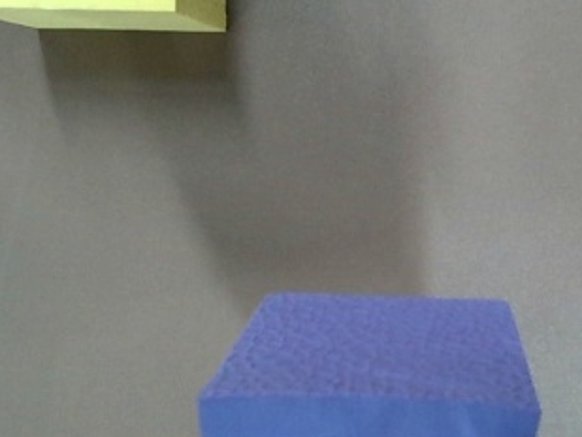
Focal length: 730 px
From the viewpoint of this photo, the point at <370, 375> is 13.4 cm away.
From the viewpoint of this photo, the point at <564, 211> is 24.2 cm away.
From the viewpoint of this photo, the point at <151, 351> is 27.0 cm away.
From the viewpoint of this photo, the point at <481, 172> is 24.4 cm away.
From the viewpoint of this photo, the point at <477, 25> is 23.6 cm away.
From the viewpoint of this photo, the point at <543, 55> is 23.5 cm away.
